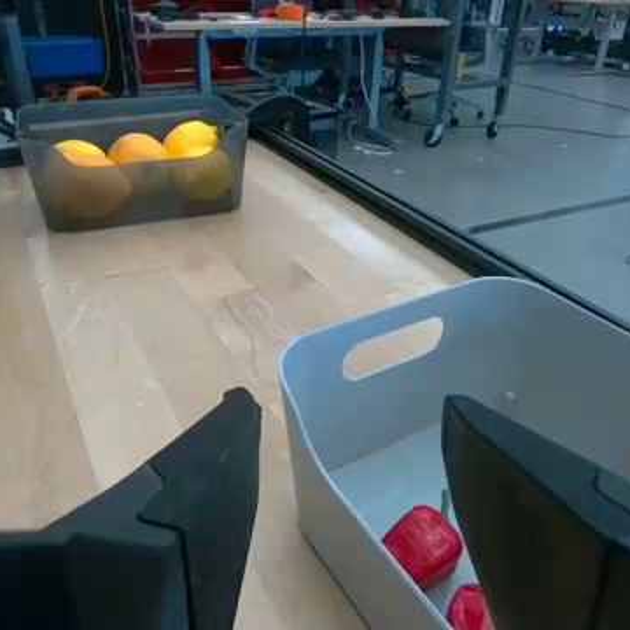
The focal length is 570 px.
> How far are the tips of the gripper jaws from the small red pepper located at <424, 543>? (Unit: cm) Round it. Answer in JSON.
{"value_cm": 12}
